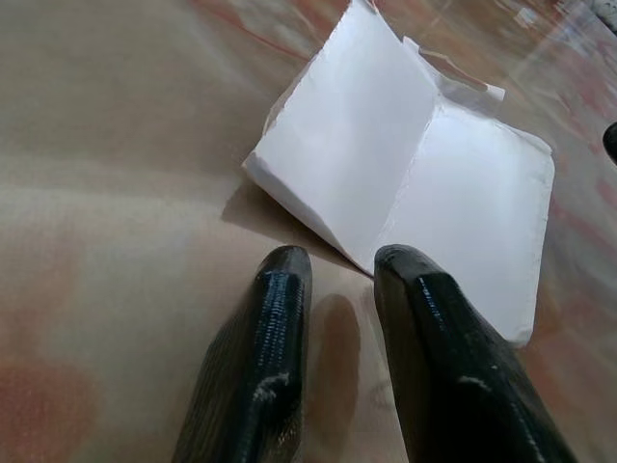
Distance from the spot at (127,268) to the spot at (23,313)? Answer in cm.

2.2 cm.

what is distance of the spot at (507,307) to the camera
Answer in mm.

134 mm.

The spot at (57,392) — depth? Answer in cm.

7.7 cm.

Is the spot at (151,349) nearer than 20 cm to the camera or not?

Yes.

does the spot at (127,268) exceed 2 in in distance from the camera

Yes.

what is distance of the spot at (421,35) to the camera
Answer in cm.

25.1 cm.

